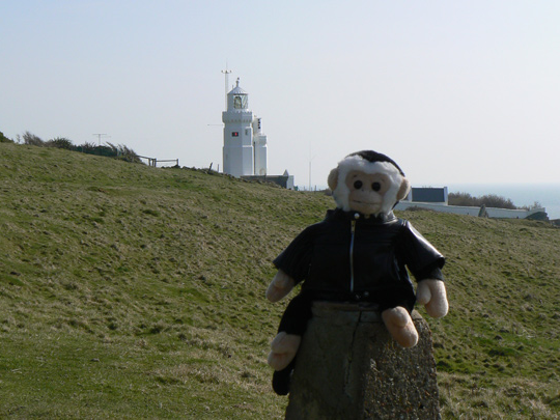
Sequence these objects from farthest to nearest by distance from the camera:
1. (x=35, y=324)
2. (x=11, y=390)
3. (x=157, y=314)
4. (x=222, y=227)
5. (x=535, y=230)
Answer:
(x=535, y=230) → (x=222, y=227) → (x=157, y=314) → (x=35, y=324) → (x=11, y=390)

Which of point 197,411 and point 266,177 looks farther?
point 266,177

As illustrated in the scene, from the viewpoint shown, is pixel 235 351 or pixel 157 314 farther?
pixel 157 314

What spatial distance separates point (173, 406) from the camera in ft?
32.0

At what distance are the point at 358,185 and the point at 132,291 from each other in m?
15.7

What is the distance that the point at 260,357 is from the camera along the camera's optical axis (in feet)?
49.6

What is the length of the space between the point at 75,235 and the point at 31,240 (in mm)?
2041

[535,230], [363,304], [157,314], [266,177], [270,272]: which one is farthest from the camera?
[266,177]

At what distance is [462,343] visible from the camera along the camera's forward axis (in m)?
20.5

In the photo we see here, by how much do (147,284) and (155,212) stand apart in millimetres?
10278

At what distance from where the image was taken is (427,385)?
544 cm

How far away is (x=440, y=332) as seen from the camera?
69.2ft

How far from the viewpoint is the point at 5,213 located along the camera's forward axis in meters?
24.6

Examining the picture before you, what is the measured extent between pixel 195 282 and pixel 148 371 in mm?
11872

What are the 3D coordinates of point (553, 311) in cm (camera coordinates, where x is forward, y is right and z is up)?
(2638, 1083, -403)

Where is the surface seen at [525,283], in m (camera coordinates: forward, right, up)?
(30.69, 11.30, -3.39)

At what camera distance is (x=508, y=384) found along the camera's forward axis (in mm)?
15303

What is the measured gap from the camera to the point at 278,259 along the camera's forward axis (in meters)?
6.03

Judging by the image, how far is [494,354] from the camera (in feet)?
65.2

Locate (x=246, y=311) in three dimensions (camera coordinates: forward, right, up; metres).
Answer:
(21.30, -1.07, -3.23)

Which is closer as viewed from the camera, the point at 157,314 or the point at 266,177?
the point at 157,314

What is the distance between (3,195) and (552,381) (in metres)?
22.0

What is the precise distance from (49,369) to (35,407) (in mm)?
2182
